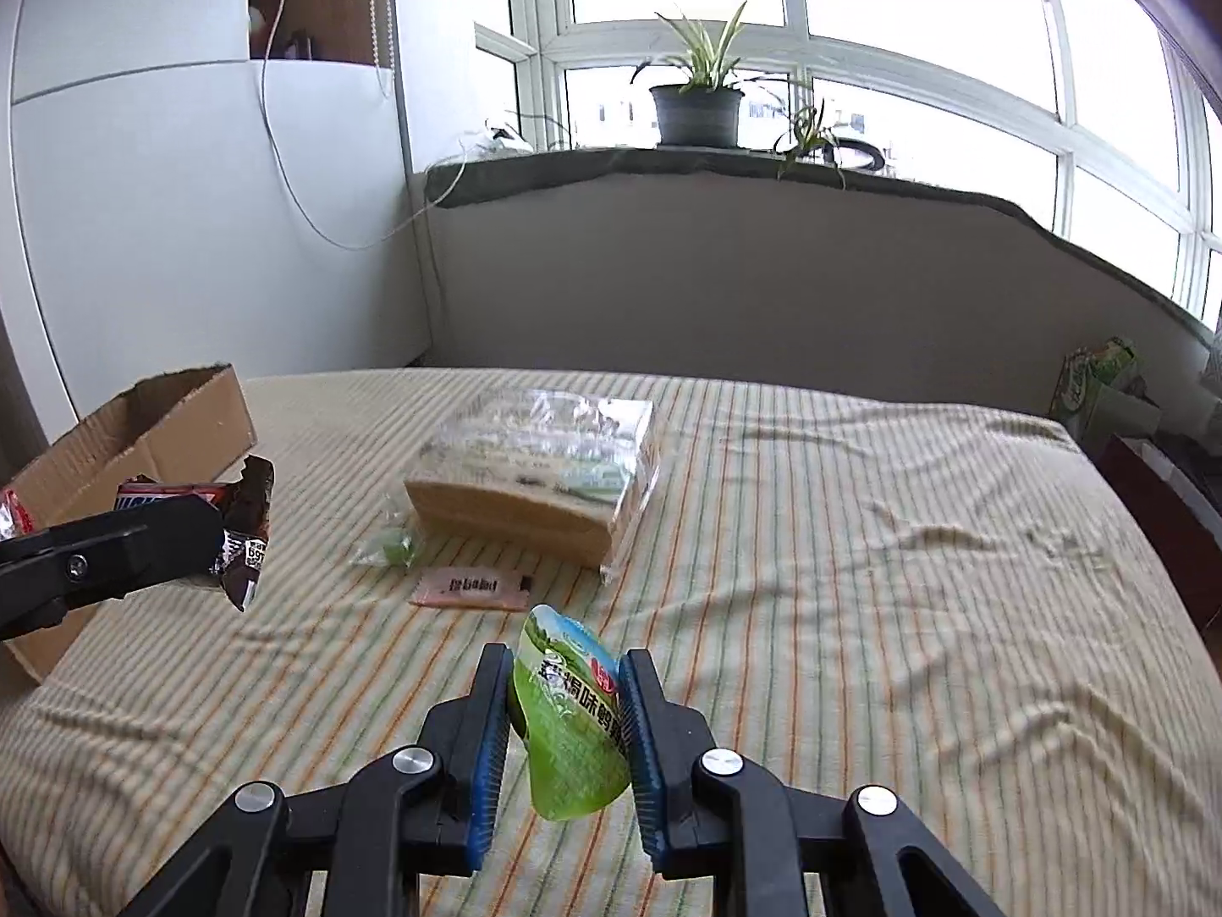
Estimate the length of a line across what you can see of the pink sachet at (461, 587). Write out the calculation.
Actual span ≈ 4.8 cm
Edges: (416, 584), (530, 592)
Span in the image = √((530 − 416)² + (592 − 584)²) = 114 px
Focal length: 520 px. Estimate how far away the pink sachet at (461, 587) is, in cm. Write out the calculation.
Depth = focal length × actual span ÷ span in the image = 520 × 4.8 ÷ 114 = 21.9 cm
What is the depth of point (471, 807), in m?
0.07
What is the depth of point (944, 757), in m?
0.13
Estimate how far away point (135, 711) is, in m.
0.16
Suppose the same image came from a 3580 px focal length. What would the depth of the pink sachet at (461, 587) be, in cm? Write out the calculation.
Depth = focal length × actual span ÷ span in the image = 3580 × 4.8 ÷ 114 = 150.7 cm
